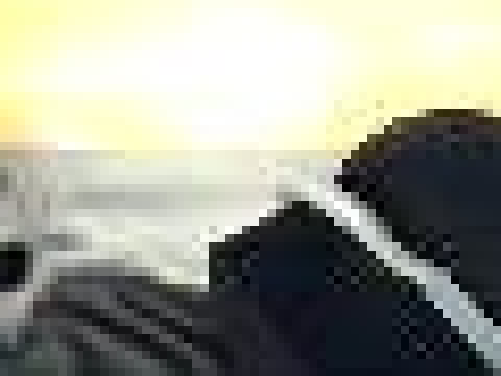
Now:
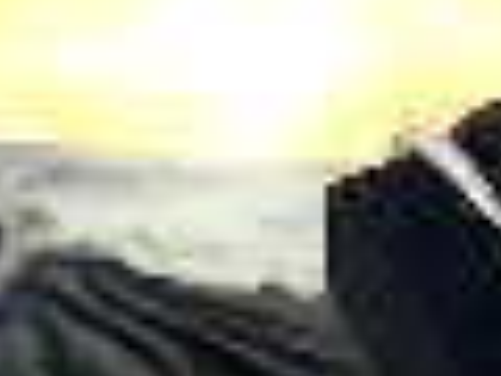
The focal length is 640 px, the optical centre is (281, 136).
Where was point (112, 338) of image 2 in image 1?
[142, 346]
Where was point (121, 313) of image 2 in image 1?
[149, 322]
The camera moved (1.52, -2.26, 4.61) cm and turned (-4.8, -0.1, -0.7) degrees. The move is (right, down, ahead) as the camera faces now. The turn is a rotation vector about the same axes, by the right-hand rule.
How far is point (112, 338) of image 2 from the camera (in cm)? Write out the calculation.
In image 1: (142, 346)
Lens distortion: too large to triangulate
Depth ~ 41.6 cm
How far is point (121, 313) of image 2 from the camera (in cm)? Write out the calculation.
In image 1: (149, 322)
Lens distortion: too large to triangulate
Depth ~ 43.3 cm
